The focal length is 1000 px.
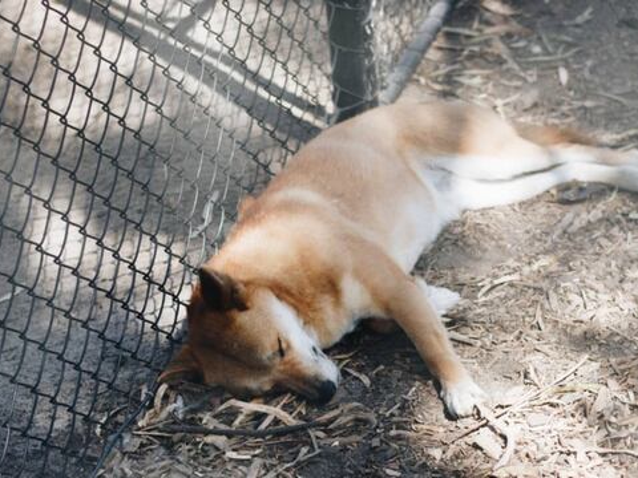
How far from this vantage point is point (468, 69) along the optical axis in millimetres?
5803

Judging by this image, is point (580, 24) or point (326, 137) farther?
point (580, 24)

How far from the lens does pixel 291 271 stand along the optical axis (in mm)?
4088

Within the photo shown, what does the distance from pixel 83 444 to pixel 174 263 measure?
114cm

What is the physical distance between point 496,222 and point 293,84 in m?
1.58

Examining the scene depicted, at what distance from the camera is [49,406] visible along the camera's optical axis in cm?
405

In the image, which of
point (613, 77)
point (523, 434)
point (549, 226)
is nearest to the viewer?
point (523, 434)

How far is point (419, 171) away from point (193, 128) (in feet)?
4.36

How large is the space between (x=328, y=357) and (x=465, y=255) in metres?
0.88

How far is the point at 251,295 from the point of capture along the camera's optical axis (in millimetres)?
3869

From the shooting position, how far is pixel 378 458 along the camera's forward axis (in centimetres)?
360

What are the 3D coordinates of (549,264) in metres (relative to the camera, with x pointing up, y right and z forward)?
(-0.11, 1.00, 4.35)

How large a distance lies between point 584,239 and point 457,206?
686 mm

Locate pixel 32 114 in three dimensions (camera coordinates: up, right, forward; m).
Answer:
(0.72, -1.66, 5.74)

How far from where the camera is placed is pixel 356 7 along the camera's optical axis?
5.01 m

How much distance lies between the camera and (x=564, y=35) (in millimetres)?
5855

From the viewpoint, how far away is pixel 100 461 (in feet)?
12.3

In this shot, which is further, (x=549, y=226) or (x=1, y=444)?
(x=549, y=226)

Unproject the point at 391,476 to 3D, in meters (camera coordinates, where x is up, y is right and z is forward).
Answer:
(-0.83, 0.25, 3.51)

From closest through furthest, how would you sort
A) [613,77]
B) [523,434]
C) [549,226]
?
[523,434], [549,226], [613,77]

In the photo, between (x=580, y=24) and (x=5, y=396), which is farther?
(x=580, y=24)

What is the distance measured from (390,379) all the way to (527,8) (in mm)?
3077

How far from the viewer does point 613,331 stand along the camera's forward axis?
3.93 meters
